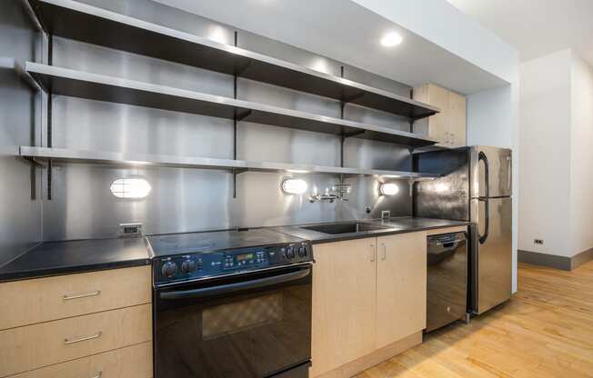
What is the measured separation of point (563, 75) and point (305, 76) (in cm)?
437

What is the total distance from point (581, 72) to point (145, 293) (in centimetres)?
629

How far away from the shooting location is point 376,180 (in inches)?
113

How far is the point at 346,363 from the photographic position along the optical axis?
71.9 inches

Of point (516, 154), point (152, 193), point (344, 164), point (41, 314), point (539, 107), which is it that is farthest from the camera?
point (539, 107)

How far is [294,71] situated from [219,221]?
1.19m

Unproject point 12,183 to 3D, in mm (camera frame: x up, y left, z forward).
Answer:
(26, 1229, 1224)

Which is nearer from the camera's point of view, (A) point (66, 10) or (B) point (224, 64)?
(A) point (66, 10)

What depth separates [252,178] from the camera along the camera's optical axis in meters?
2.18

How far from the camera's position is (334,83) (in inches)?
86.8

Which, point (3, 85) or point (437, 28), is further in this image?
point (437, 28)

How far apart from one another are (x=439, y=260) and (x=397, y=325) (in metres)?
0.67

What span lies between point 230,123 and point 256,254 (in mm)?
1087

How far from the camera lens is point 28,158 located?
4.58 ft

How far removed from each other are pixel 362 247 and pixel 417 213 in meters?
1.53

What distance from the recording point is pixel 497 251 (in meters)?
2.80

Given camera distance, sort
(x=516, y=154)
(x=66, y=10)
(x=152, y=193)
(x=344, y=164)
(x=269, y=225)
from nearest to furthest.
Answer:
(x=66, y=10)
(x=152, y=193)
(x=269, y=225)
(x=344, y=164)
(x=516, y=154)

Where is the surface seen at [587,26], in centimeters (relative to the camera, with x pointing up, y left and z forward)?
(192, -344, 334)

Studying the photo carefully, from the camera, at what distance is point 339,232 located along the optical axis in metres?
2.50

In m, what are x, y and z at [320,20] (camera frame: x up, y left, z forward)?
(1.19, -0.17, 1.99)

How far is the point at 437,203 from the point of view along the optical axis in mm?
2922

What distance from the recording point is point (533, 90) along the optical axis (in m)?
4.44
